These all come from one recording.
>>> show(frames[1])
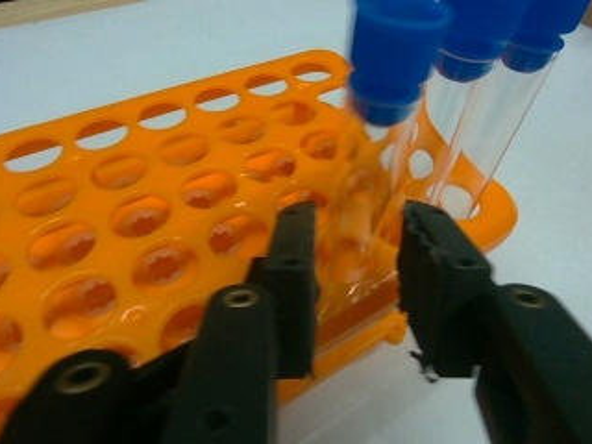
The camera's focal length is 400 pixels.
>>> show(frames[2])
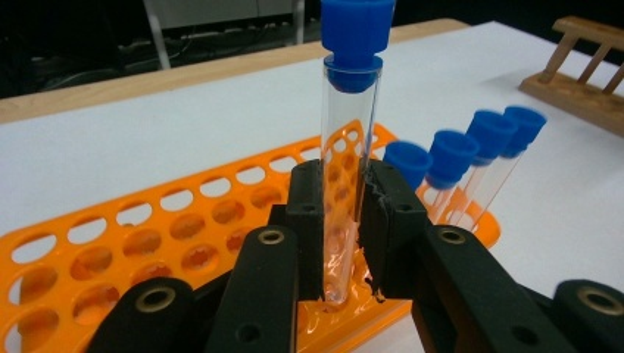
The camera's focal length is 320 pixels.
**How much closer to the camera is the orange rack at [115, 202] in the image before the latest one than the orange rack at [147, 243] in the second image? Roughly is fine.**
33 millimetres.

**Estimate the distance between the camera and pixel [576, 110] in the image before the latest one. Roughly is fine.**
246 millimetres.

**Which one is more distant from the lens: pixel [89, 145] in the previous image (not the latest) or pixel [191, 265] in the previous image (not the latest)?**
Pixel [89, 145] in the previous image (not the latest).

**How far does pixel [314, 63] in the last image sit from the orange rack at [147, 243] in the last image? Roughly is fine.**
337 millimetres.

